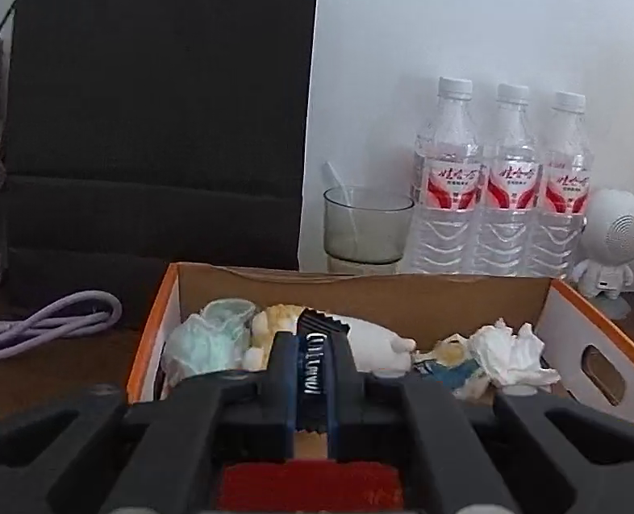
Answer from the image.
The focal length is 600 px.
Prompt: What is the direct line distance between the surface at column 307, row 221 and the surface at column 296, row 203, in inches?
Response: 4.9 inches

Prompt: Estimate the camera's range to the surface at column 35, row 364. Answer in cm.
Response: 42.6 centimeters

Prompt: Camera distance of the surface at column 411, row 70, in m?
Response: 0.564 meters

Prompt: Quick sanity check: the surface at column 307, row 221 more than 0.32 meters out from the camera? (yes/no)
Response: yes

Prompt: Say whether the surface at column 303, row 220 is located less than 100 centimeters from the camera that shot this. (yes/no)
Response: yes

